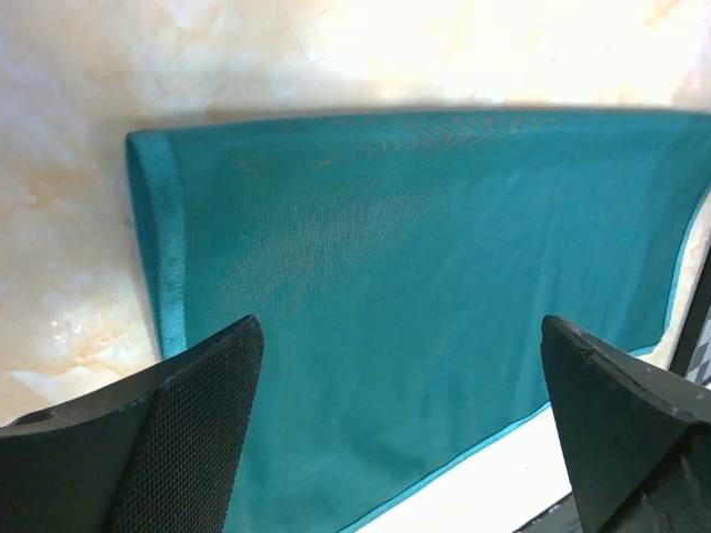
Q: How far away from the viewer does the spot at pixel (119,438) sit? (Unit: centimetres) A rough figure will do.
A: 8 cm
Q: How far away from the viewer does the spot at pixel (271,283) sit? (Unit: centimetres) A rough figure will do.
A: 20 cm
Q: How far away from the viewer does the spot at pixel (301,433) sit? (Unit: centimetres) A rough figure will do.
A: 24 cm
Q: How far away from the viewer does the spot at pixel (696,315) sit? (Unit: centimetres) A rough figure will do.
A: 52 cm
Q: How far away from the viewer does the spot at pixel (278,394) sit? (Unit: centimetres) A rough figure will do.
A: 22 cm
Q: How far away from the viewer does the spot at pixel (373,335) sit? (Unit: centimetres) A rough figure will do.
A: 25 cm
